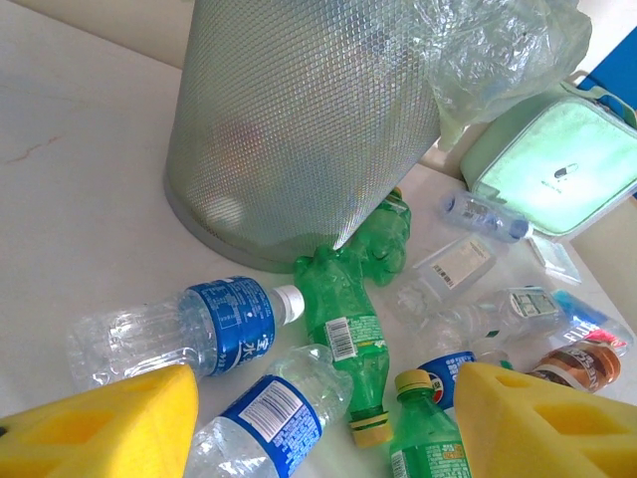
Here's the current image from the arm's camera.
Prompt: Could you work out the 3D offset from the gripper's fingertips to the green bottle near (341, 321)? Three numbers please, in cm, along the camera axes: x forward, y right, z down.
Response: (21.6, 1.6, 3.0)

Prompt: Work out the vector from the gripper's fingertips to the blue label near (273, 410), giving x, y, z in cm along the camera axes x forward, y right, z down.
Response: (14.1, -2.9, 6.9)

